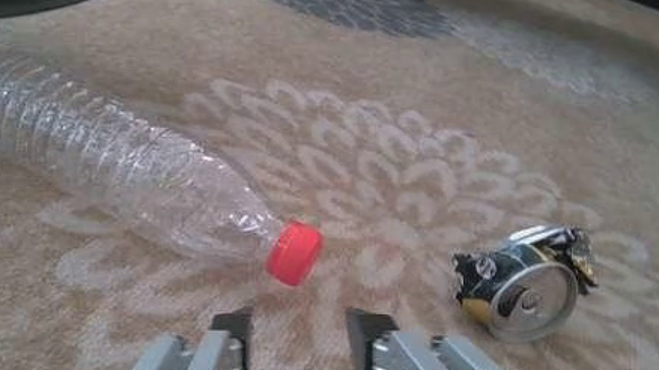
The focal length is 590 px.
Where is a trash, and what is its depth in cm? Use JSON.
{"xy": [518, 286], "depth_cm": 31.9}
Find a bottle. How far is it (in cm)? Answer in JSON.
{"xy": [137, 169], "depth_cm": 30.1}
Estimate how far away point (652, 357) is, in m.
0.357
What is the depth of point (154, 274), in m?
0.312
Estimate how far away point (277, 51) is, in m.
0.632
